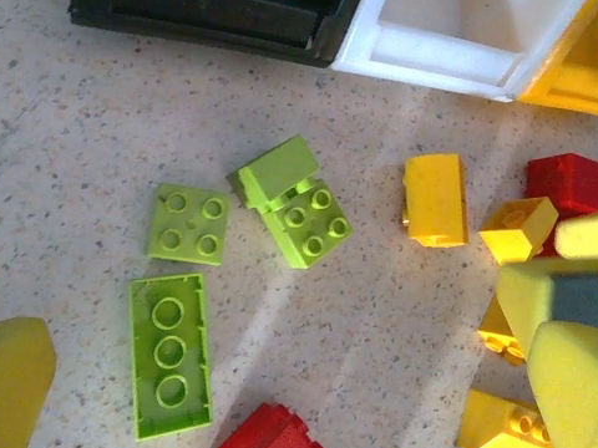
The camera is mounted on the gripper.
To sit at the horizontal centre of the frame, the square four-stud green brick at (189, 224) should move right.
The way the square four-stud green brick at (189, 224) must go, vertically in the frame, to land at the long three-stud lime green brick at (168, 355) is down.
To be in the horizontal centre of the wrist-camera image, the long three-stud lime green brick at (168, 355) would need to be nudged to the right.
